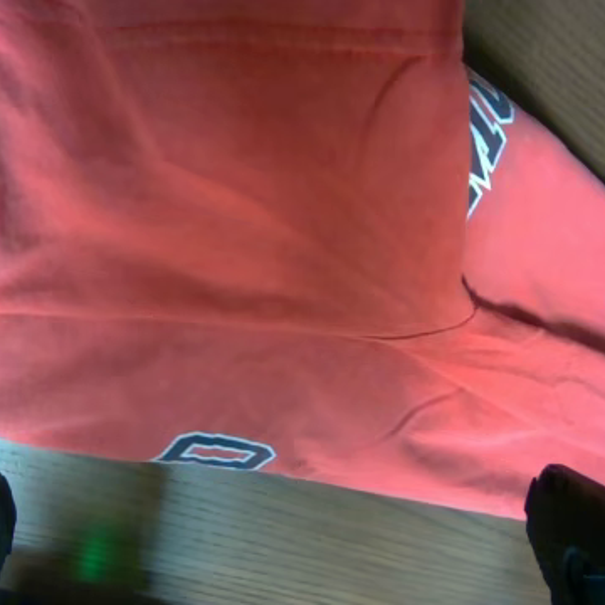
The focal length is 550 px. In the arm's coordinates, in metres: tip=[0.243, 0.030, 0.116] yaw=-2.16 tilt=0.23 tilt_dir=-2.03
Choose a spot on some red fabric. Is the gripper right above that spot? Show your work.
Red fabric: at (123, 254)
Where the gripper would land: (196, 271)
Offset right in the image ≈ -0.024 m
Offset up in the image ≈ 0.009 m
Image right, in the arm's axes = (cos(yaw), sin(yaw)) = (cos(-2.16), sin(-2.16)) = (-0.556, -0.831)
Image up, in the arm's axes = (-sin(yaw), cos(yaw)) = (0.831, -0.556)
Move = offset right × image right + offset up × image up = -0.024 × (-0.556, -0.831) + 0.009 × (0.831, -0.556) = (0.021, 0.015) m
New position = tip + move = (0.243, 0.030) + (0.021, 0.015) = (0.264, 0.045) m
Length of the move = √(0.021² + 0.015²) = 0.026 m
Lined up (within 0.02 m)? 0.026 ≥ 0.02, so no
